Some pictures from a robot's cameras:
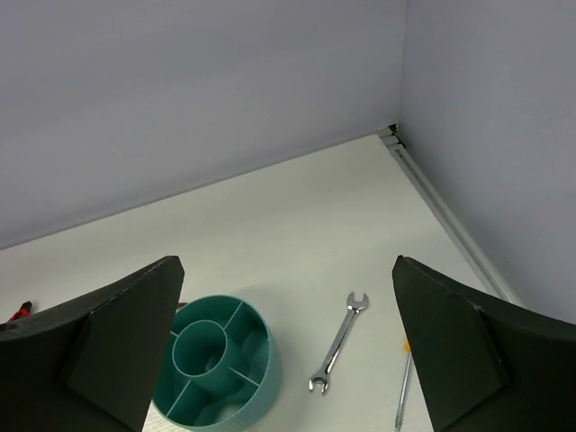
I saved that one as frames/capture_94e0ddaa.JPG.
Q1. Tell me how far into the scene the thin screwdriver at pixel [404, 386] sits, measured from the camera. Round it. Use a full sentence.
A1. As far as I can tell, the thin screwdriver at pixel [404, 386] is 0.42 meters from the camera.

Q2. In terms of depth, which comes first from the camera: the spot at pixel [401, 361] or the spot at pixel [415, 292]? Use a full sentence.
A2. In this photo, of the spot at pixel [401, 361] and the spot at pixel [415, 292], the one closer to the camera is the spot at pixel [415, 292].

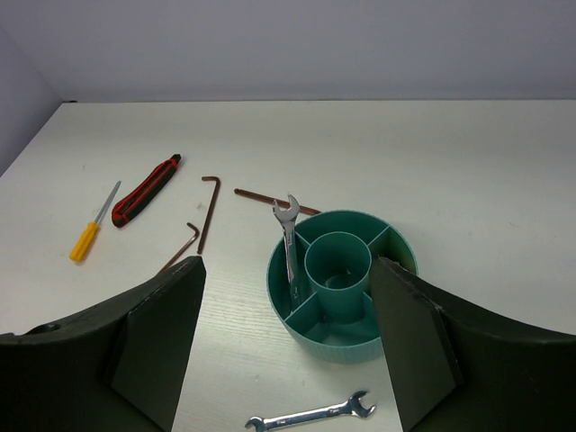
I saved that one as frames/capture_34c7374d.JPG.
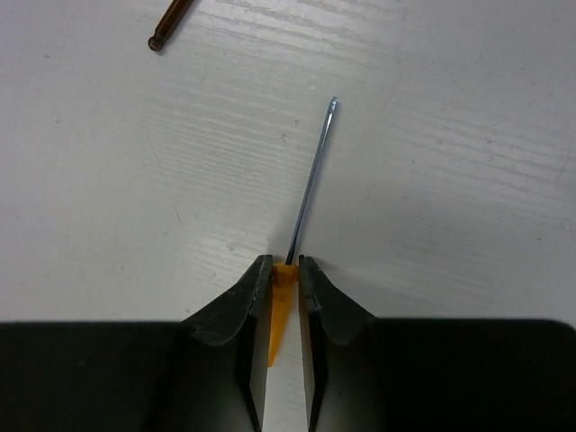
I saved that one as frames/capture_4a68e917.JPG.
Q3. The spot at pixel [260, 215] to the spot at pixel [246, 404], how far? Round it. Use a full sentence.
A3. The direct distance between the spot at pixel [260, 215] and the spot at pixel [246, 404] works out to 0.09 meters.

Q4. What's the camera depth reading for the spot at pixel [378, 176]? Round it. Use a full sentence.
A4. Relative to the camera, the spot at pixel [378, 176] sits at a depth of 0.14 meters.

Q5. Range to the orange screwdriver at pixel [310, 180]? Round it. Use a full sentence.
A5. The orange screwdriver at pixel [310, 180] appears at a camera distance of 0.14 meters.

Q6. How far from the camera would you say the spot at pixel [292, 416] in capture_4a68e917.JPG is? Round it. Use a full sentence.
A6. The z-distance from the camera to the spot at pixel [292, 416] in capture_4a68e917.JPG is 0.17 meters.

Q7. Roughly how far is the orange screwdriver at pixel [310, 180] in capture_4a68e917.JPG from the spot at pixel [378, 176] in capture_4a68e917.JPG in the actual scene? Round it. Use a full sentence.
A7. A string stretched from the orange screwdriver at pixel [310, 180] in capture_4a68e917.JPG to the spot at pixel [378, 176] in capture_4a68e917.JPG would measure 0.03 meters.

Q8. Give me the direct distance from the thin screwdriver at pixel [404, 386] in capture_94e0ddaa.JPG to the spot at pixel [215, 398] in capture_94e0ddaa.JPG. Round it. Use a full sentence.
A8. The estimated distance from the spot at pixel [215, 398] in capture_94e0ddaa.JPG to the thin screwdriver at pixel [404, 386] in capture_94e0ddaa.JPG is 0.23 meters.

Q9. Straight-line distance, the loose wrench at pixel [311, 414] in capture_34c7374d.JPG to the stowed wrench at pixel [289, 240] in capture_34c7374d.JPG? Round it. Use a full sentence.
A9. The stowed wrench at pixel [289, 240] in capture_34c7374d.JPG lies at a distance from the loose wrench at pixel [311, 414] in capture_34c7374d.JPG of about 0.18 meters.

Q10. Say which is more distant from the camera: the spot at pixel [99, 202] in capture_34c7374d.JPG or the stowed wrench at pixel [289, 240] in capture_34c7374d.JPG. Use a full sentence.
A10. Comparing the stowed wrench at pixel [289, 240] in capture_34c7374d.JPG and the spot at pixel [99, 202] in capture_34c7374d.JPG, the more distant object is the spot at pixel [99, 202] in capture_34c7374d.JPG.

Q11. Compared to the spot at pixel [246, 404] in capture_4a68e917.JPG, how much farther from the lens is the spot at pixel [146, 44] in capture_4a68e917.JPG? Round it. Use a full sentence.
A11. The range offset of the spot at pixel [146, 44] in capture_4a68e917.JPG beyond the spot at pixel [246, 404] in capture_4a68e917.JPG is 0.07 meters.

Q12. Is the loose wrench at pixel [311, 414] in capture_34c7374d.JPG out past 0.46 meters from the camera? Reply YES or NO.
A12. NO

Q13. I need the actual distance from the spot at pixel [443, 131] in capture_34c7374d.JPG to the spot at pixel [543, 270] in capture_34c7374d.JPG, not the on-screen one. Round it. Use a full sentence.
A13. The spot at pixel [443, 131] in capture_34c7374d.JPG and the spot at pixel [543, 270] in capture_34c7374d.JPG are 0.25 meters apart.

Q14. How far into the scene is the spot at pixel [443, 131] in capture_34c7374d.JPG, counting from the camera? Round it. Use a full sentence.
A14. The depth of the spot at pixel [443, 131] in capture_34c7374d.JPG is 0.55 meters.

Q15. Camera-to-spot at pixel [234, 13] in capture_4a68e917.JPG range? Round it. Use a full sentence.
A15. Along the camera's viewing axis, the spot at pixel [234, 13] in capture_4a68e917.JPG is 0.13 meters out.

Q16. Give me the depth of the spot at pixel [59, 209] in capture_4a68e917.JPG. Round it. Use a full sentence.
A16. The distance between the camera and the spot at pixel [59, 209] in capture_4a68e917.JPG comes out to 0.16 meters.

